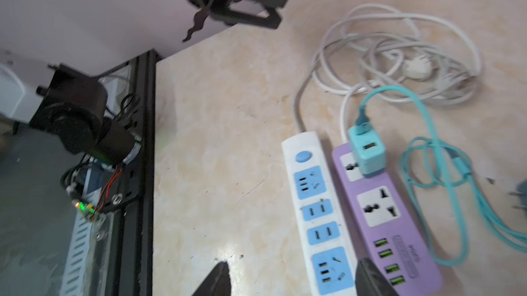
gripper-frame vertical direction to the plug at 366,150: down
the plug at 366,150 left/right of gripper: right
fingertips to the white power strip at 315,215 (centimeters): 17.0
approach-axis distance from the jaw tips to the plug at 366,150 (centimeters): 14.1
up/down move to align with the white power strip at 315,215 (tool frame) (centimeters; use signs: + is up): -10.1
